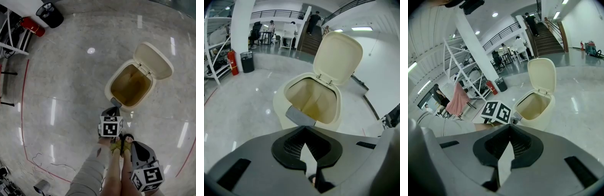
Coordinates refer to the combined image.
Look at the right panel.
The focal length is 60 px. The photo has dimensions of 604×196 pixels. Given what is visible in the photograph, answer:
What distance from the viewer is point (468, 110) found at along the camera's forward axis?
1725mm

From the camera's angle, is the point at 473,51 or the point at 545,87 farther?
the point at 473,51

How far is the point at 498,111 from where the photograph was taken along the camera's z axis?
0.557 feet

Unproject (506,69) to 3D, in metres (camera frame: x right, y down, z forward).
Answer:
(-0.004, -1.158, 2.236)

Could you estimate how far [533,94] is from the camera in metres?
0.44

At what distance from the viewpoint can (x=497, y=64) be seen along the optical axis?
113.41 inches

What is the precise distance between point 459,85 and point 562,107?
2089mm

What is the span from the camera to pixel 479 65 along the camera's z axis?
1.29m

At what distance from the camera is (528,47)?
1.93 metres

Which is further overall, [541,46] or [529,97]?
[541,46]

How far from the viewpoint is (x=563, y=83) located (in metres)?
0.74

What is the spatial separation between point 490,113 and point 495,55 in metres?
3.38

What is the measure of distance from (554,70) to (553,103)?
0.616 ft

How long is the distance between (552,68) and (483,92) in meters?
1.72

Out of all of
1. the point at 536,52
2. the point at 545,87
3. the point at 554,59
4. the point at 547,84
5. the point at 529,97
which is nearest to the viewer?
the point at 547,84

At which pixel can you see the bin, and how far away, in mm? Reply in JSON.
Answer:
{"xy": [535, 115], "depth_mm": 615}

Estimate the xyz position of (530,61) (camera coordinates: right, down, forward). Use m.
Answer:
(0.143, -0.215, 0.290)

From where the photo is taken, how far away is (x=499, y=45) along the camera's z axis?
5216 millimetres
